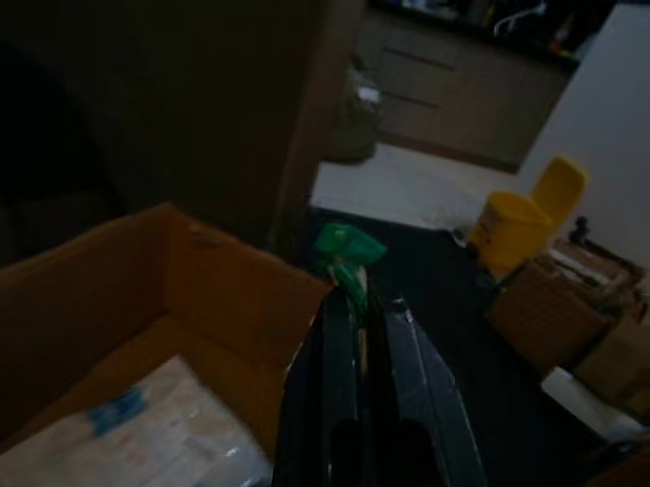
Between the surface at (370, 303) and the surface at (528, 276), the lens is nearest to the surface at (370, 303).
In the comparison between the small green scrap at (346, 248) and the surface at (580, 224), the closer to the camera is the small green scrap at (346, 248).
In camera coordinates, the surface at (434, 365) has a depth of 2.9 inches.
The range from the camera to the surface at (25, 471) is 12.1 inches.
